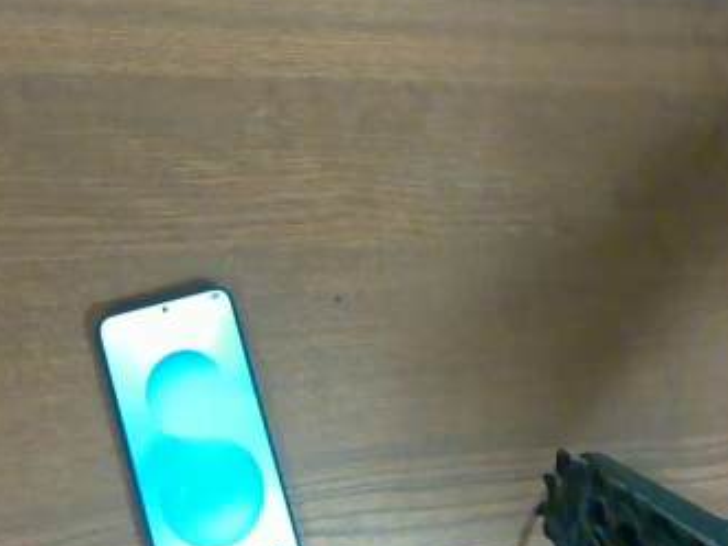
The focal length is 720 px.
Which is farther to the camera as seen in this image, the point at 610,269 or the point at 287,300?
the point at 610,269

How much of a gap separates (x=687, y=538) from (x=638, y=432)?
459 mm

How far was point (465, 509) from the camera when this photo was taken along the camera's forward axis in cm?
44.0

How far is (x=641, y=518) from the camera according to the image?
80 mm

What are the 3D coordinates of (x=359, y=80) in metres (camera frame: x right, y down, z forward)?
(-0.004, -0.122, 0.455)

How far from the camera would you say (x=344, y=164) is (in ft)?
1.45

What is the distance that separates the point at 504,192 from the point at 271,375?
20.0cm

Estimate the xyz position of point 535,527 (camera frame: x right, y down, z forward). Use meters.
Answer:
(0.099, 0.151, 0.459)

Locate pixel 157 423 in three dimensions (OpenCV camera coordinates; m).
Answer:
(-0.107, 0.078, 0.361)

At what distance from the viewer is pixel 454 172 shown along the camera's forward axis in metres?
0.47

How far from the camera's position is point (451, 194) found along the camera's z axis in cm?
47.1

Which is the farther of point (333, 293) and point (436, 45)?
point (436, 45)

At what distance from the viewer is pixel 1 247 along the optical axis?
346mm

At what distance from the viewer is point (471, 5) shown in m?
0.50

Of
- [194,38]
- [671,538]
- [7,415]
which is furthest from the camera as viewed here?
[194,38]

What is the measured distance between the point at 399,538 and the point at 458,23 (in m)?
0.33

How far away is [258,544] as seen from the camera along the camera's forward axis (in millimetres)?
375

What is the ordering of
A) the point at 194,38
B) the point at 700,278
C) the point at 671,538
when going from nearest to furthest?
the point at 671,538 → the point at 194,38 → the point at 700,278

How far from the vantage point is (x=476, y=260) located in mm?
471

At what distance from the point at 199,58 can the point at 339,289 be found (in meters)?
0.16

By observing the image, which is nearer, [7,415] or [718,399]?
[7,415]

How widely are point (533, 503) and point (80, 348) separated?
0.28 meters

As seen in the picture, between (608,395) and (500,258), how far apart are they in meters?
0.11
